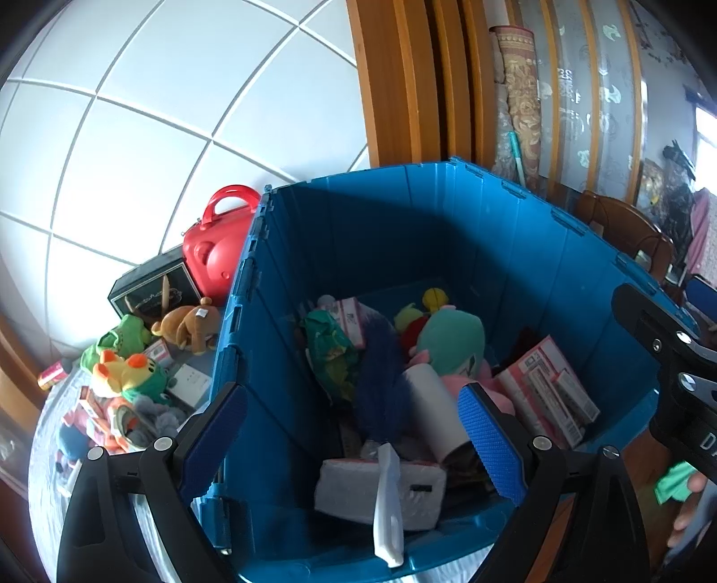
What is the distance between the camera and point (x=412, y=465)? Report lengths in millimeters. Roughly 158 mm
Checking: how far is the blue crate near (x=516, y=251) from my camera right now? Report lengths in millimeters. Roughly 369 mm
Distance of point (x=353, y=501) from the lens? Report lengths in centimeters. Roughly 15.2 cm
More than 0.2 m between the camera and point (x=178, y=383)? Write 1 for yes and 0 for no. 1
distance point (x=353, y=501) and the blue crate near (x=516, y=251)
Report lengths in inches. Roughly 15.6 in
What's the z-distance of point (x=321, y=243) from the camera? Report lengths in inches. Roughly 22.4 in
